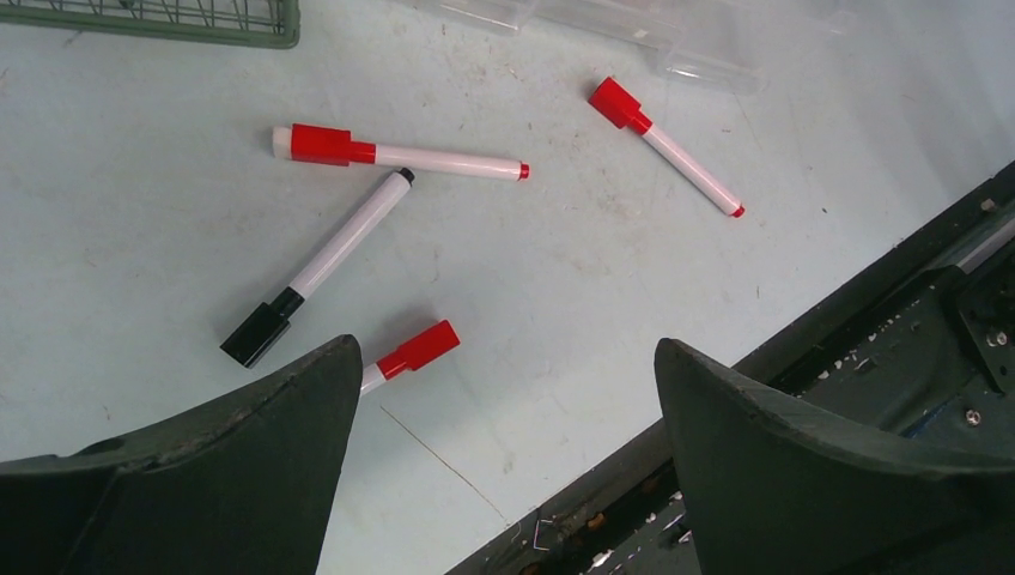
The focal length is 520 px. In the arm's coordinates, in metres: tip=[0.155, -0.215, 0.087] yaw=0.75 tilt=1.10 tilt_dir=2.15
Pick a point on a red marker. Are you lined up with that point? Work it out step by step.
Red marker: pixel (435, 342)
Where the gripper would land, going straight down: (446, 364)
Error right in the picture ≈ -0.007 m
Error up in the picture ≈ 0.008 m
Picture right, in the arm's axes = (cos(yaw), sin(yaw)) = (cos(0.75), sin(0.75)) = (0.732, 0.682)
Picture up, in the arm's axes = (-sin(yaw), cos(yaw)) = (-0.682, 0.732)
Move = error right × picture right + error up × picture up = -0.007 × (0.732, 0.682) + 0.008 × (-0.682, 0.732) = (-0.011, 0.001) m
Goal = tip + move = (0.155, -0.215) + (-0.011, 0.001) = (0.144, -0.214) m
Distance to move = √((-0.011)² + 0.001²) = 0.011 m
Lined up (within 0.02 m)? 0.011 < 0.02, so yes
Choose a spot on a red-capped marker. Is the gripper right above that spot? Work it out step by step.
Red-capped marker: pixel (611, 101)
Where the gripper would land, going straight down: (446, 364)
Error right in the picture ≈ 0.081 m
Error up in the picture ≈ 0.134 m
Picture right, in the arm's axes = (cos(yaw), sin(yaw)) = (cos(0.75), sin(0.75)) = (0.732, 0.682)
Picture up, in the arm's axes = (-sin(yaw), cos(yaw)) = (-0.682, 0.732)
Move = error right × picture right + error up × picture up = 0.081 × (0.732, 0.682) + 0.134 × (-0.682, 0.732) = (-0.032, 0.153) m
Goal = tip + move = (0.155, -0.215) + (-0.032, 0.153) = (0.123, -0.062) m
Distance to move = √((-0.032)² + 0.153²) = 0.156 m
Lined up (within 0.02 m)? 0.156 ≥ 0.02, so no
